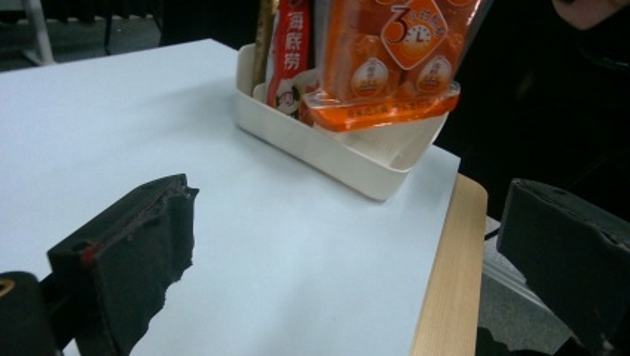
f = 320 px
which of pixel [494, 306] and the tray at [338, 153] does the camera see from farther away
pixel [494, 306]
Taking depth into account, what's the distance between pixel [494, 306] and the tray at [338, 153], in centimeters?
116.6
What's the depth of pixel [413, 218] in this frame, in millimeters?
362
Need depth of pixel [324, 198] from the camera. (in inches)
13.6
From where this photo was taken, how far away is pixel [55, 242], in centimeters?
22.4
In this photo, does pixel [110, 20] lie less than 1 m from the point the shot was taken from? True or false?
False
